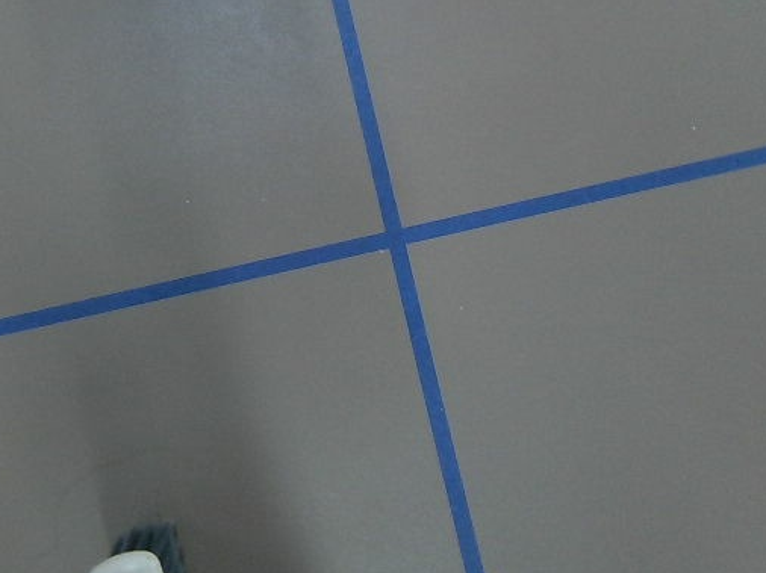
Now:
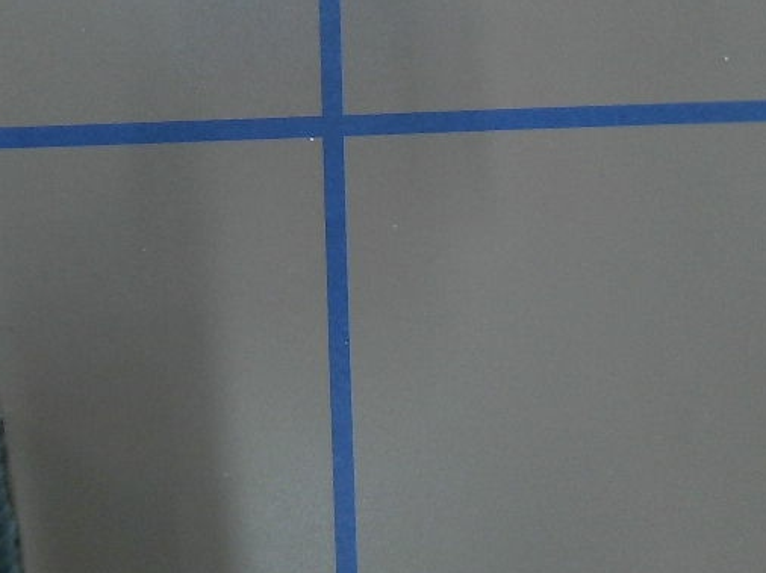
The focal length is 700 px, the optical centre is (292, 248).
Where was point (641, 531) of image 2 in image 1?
[721, 524]
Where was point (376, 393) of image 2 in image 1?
[474, 447]
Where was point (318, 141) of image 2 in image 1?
[386, 252]
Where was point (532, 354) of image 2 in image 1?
[595, 391]
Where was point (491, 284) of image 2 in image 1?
[548, 340]
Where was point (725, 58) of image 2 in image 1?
[693, 126]
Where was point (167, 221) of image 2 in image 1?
[278, 338]
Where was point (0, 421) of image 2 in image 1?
[174, 525]
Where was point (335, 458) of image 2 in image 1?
[452, 508]
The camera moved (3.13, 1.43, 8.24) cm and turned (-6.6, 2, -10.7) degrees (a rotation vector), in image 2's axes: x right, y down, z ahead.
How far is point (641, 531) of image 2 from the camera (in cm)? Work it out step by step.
In image 1: (721, 524)
Lens distortion: small
Corrected for the turn = (721, 524) rotated by (6.6, -2, 10.7) degrees = (624, 498)
Disparity in y = 498 − 531 = -33 px
Pixels from centre = 498 − 248 = 250 px
Depth = (focal length × move down − pixels from centre × move ahead) ÷ disparity = (700 × 1.43 − 250 × 8.24) ÷ (-33) = (1001 − 2060) ÷ (-33) = -1059 ÷ (-33) = 32.1 cm
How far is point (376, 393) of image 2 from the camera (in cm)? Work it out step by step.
In image 1: (474, 447)
Lens distortion: small
Corrected for the turn = (474, 447) rotated by (6.6, -2, 10.7) degrees = (412, 388)
Disparity in x = 412 − 376 = 36 px
Pixels from centre = 412 − 292 = 120 px
Depth = (focal length × move right − pixels from centre × move ahead) ÷ disparity = (700 × 3.13 − 120 × 8.24) ÷ 36 = (2191 − 988.8) ÷ 36 = 1202.2 ÷ 36 = 33.4 cm
